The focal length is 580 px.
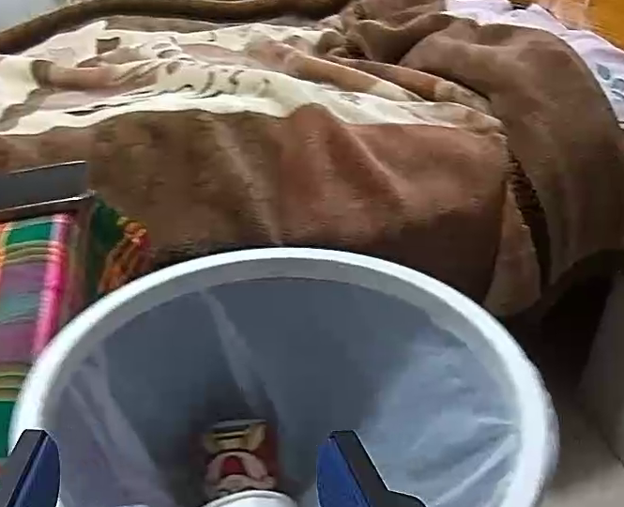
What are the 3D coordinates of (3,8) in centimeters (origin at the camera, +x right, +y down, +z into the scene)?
(-133.7, -116.3, 220.9)

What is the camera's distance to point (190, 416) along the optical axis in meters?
0.345

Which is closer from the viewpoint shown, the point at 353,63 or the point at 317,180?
the point at 317,180

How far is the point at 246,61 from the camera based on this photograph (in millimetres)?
1111

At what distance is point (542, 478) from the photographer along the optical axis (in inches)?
7.91

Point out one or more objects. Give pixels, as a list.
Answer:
- bed (196, 92)

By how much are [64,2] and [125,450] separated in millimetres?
2502

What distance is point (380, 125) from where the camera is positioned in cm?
72.3

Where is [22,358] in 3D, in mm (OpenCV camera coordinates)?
(-147, 53, 265)

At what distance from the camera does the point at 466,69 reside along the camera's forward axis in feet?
2.619

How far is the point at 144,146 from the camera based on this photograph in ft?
2.124

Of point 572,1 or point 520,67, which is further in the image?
point 572,1

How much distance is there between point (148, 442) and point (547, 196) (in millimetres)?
558

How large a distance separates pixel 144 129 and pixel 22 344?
17.13 inches

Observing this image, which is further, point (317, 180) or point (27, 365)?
point (317, 180)

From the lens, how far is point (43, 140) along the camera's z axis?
0.630 m

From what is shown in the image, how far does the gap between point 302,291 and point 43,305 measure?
15.3cm

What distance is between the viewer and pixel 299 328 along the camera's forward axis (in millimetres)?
348
